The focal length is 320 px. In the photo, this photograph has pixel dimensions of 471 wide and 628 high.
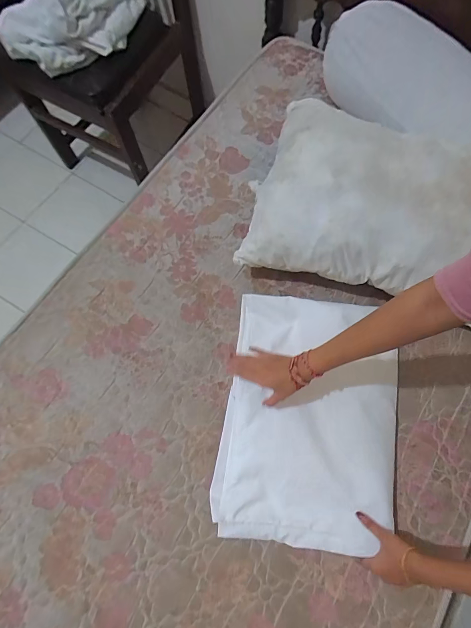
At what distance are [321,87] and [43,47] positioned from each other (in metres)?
0.77

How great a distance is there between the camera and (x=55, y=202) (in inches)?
61.42

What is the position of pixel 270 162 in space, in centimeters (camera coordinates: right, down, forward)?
(10.1, -36.8, 87.1)

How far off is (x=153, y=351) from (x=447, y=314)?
550 millimetres

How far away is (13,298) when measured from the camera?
54.18 inches

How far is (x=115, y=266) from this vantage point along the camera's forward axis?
784mm

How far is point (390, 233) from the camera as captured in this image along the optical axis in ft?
1.85

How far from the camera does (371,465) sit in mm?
530

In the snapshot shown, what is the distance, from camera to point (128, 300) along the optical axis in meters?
0.74

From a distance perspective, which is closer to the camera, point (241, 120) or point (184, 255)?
point (184, 255)

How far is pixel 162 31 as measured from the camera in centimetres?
124.1

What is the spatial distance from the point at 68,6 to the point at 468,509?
5.125ft

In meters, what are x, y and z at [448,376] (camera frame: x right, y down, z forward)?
(0.459, 0.138, 0.614)

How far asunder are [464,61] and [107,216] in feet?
4.32

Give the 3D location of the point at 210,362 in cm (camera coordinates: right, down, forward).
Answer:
(-4.6, 11.3, 68.3)

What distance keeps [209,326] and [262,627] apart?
56.7 cm

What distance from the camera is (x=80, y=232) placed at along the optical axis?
150.2 cm

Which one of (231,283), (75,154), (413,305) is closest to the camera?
(413,305)

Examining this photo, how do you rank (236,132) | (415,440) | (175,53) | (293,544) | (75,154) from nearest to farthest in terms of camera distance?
1. (293,544)
2. (415,440)
3. (236,132)
4. (175,53)
5. (75,154)

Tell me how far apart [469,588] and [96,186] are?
1.76m

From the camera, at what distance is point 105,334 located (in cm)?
71.3

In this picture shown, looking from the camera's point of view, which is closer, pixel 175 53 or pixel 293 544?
pixel 293 544

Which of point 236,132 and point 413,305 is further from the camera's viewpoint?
point 236,132
